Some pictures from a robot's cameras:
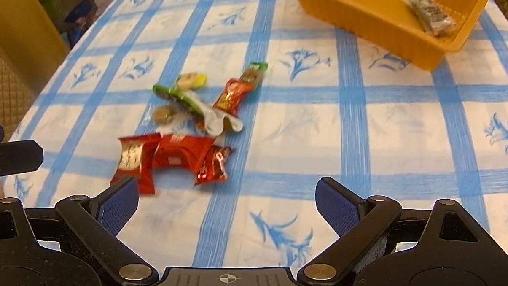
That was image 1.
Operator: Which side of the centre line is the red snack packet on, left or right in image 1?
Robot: left
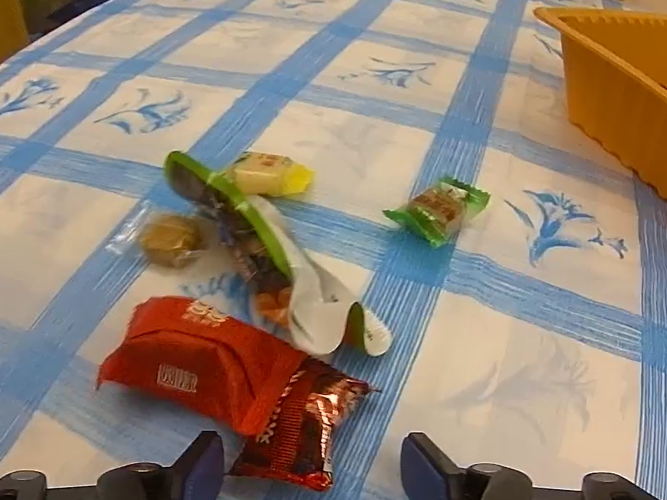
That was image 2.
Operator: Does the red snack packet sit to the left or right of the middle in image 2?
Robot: left
